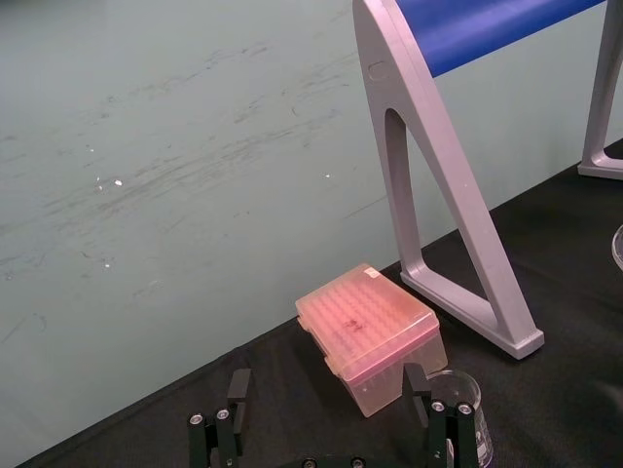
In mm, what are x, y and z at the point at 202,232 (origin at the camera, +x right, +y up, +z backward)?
(-194, 3, -671)

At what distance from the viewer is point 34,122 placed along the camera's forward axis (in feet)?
1.813

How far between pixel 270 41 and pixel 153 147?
252 millimetres

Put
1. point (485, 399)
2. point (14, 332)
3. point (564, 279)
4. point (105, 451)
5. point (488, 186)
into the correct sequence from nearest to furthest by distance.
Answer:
point (485, 399) < point (564, 279) < point (105, 451) < point (14, 332) < point (488, 186)

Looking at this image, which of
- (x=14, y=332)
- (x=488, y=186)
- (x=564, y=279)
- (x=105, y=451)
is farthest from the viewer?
(x=488, y=186)

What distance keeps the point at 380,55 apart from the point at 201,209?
0.459m

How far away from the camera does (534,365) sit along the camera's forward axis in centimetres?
26.1

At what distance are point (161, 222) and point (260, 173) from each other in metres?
0.186

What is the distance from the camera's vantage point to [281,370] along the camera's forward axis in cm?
37.8

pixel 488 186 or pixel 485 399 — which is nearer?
pixel 485 399

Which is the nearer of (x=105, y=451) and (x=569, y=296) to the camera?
(x=569, y=296)

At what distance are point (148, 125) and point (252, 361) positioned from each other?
1.331 ft

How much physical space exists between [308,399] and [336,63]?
1.781 ft

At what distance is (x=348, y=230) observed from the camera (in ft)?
2.464

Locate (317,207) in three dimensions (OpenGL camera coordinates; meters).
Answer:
(0.005, 0.050, -0.720)

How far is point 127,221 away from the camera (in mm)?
628

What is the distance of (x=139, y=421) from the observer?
15.40 inches

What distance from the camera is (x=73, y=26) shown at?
53.5 centimetres

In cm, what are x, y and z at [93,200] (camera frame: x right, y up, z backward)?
(-34.8, 5.3, -60.4)

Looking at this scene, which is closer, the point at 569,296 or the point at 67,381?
the point at 569,296

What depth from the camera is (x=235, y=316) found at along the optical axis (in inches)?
29.01

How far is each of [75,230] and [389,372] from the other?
0.561 metres

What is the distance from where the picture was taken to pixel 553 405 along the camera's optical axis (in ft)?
0.765
